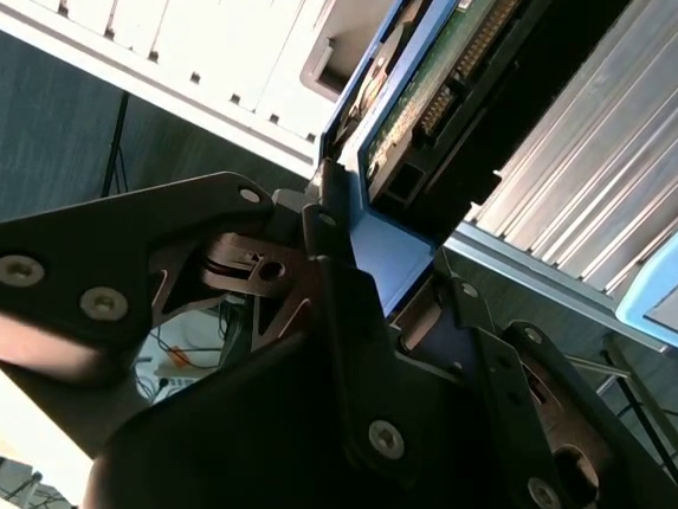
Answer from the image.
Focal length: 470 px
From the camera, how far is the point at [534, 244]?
20.6 in.

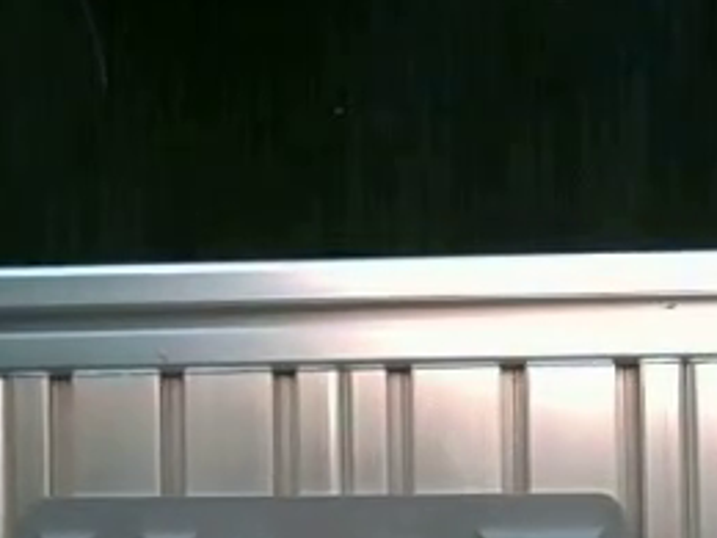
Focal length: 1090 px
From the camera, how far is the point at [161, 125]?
49.4 in.

